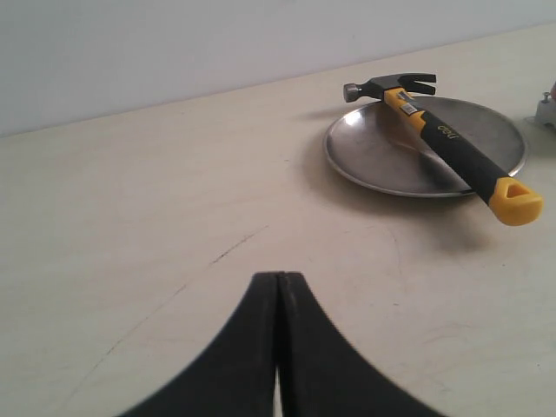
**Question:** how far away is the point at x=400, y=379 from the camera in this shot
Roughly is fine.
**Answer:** 261 millimetres

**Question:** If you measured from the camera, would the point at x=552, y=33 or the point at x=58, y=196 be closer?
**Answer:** The point at x=58, y=196

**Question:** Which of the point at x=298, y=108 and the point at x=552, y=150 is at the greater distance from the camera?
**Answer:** The point at x=298, y=108

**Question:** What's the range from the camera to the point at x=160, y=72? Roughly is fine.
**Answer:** 640 millimetres

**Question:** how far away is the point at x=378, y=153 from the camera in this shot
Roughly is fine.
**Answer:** 462 millimetres

